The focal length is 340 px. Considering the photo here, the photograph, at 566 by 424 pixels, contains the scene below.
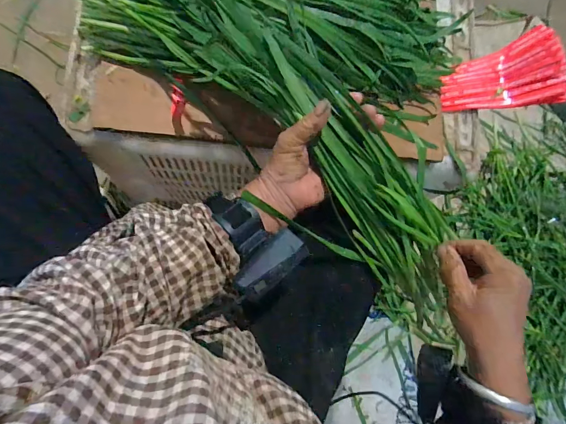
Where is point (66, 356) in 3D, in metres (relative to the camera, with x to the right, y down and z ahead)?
(-0.123, 0.082, 0.199)

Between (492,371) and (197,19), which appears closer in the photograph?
(492,371)

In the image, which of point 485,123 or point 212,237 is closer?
point 212,237

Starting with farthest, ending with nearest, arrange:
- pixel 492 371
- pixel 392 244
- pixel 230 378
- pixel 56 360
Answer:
pixel 392 244 > pixel 492 371 > pixel 230 378 > pixel 56 360

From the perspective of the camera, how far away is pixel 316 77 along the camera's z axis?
34.1 centimetres

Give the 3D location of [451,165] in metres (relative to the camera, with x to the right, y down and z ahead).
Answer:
(0.245, -0.068, 0.487)

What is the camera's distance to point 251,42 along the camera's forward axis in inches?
13.74

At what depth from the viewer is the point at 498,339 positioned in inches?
11.27

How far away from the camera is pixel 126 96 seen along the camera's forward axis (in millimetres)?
434

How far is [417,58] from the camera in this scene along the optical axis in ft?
1.47

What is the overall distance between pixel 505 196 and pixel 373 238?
707 mm

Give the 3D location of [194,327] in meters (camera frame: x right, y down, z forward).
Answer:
(-0.090, 0.118, 0.354)

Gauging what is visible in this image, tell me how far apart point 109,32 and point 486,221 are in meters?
0.88

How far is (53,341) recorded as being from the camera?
0.656 feet

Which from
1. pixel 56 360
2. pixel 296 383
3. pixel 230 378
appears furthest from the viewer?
pixel 296 383

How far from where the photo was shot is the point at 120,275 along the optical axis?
0.28m

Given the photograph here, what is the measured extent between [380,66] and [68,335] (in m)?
0.43

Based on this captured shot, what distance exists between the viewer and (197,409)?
0.579 ft

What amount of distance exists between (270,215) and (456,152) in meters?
0.32

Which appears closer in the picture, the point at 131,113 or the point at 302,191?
the point at 302,191

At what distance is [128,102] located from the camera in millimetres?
432

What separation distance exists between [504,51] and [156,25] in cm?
49.2

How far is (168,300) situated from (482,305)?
0.27m
